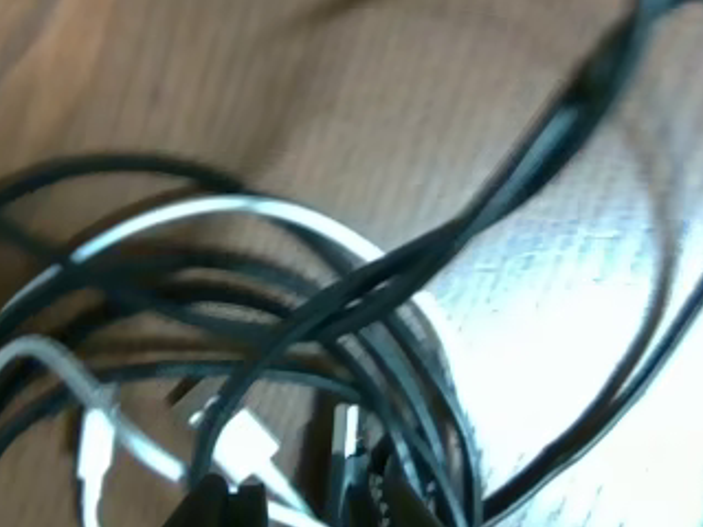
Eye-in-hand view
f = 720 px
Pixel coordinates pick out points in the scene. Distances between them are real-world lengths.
need distance pixel (1, 321) to pixel (297, 253)
Roughly is fine. -> 7 centimetres
Pixel (1, 321) — depth? Roughly is fine. -> 17 centimetres
What's the z-distance of pixel (277, 301) from the camera? Roughly is fine. -> 18 centimetres
Can you tell how far pixel (385, 209) is from the camera? Roughly is fine. -> 19 centimetres
What's the range from the camera to pixel (69, 519)? Roughly is fine. -> 18 centimetres
